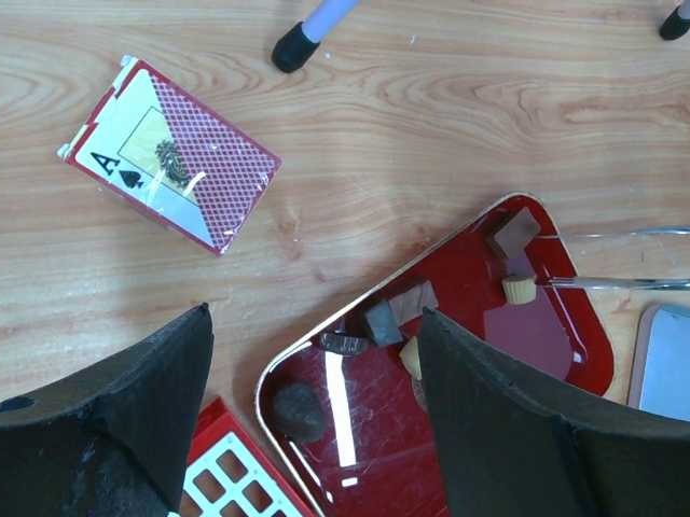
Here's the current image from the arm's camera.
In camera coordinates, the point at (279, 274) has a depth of 0.28 m.
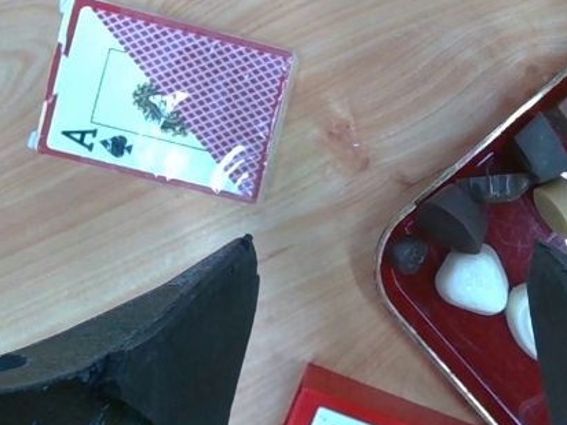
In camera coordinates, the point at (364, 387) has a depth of 0.26 m.
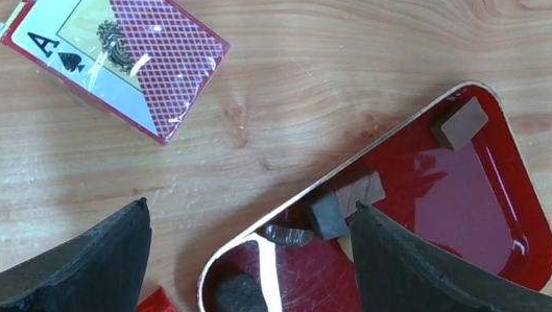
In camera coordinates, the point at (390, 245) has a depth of 0.11 m.
